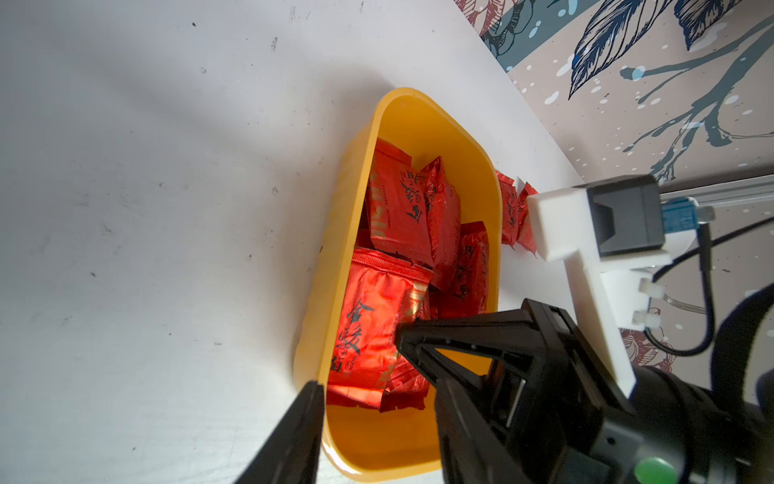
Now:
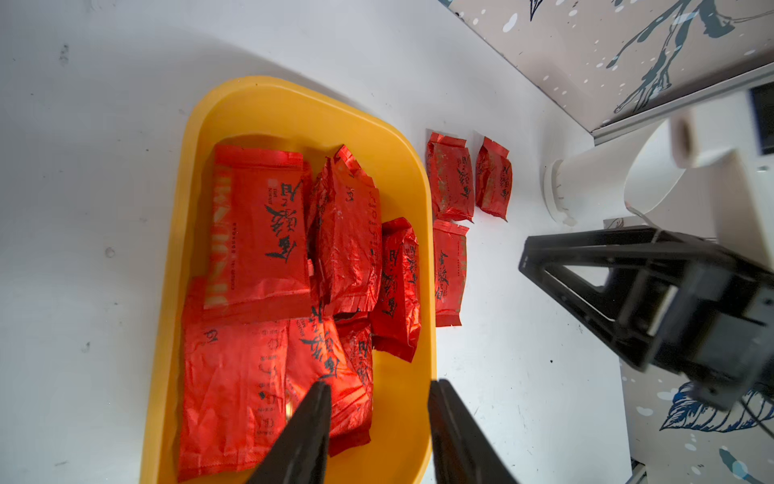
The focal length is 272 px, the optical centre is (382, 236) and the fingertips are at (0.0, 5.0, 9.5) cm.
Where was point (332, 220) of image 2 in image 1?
[440, 207]
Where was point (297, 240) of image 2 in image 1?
[422, 210]
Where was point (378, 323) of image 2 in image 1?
[447, 304]
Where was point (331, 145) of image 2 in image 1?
[433, 155]
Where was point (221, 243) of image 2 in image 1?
[378, 194]
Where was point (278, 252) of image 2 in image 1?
[413, 214]
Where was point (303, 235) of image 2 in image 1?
[424, 209]
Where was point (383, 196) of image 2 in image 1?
[462, 203]
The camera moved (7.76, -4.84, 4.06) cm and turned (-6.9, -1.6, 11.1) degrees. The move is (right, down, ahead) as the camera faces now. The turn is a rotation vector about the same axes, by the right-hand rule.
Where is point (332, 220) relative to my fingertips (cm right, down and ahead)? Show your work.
In image 1: (440, 207)
Lens distortion: small
Without the rotation = (440, 207) rotated by (6.9, 1.6, -11.1) degrees = (439, 161)
Disparity in x = 439 − 332 = 107 px
Pixels from centre = 439 − 382 = 57 px
Depth = (focal length × move right − pixels from centre × move ahead) / disparity = (272 × 7.76 − 57 × 4.06) / 107 = (2110.72 − 231.42) / 107 = 1879.3 / 107 = 17.6 cm
Right of the camera = (x − centre x) × depth / focal length = (332 − 382) × 17.6 / 272 = -3.2 cm
Down from the camera = (y − centre y) × depth / focal length = (220 − 236) × 17.6 / 272 = -1.0 cm
Offset = (right, down, depth) − fingertips = (-3.2, -1.0, 17.6) − (0.0, 5.0, 9.5) = (-3.2, -6.0, 8.1) cm
If I closed now, would that point be between the fingertips? no
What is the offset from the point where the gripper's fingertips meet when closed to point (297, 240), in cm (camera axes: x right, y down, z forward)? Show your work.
In image 1: (422, 210)
Lens distortion: small
Without the rotation = (422, 210) rotated by (6.9, 1.6, -11.1) degrees = (422, 168)
Disparity in x = 422 − 297 = 125 px
Pixels from centre = 422 − 382 = 40 px
Depth = (focal length × move right − pixels from centre × move ahead) / disparity = (272 × 7.76 − 40 × 4.06) / 125 = (2110.72 − 162.4) / 125 = 1948.32 / 125 = 15.6 cm
Right of the camera = (x − centre x) × depth / focal length = (297 − 382) × 15.6 / 272 = -4.9 cm
Down from the camera = (y − centre y) × depth / focal length = (240 − 236) × 15.6 / 272 = 0.2 cm
Offset = (right, down, depth) − fingertips = (-4.9, 0.2, 15.6) − (0.0, 5.0, 9.5) = (-4.9, -4.8, 6.1) cm
If I closed now, would that point be between the fingertips? no
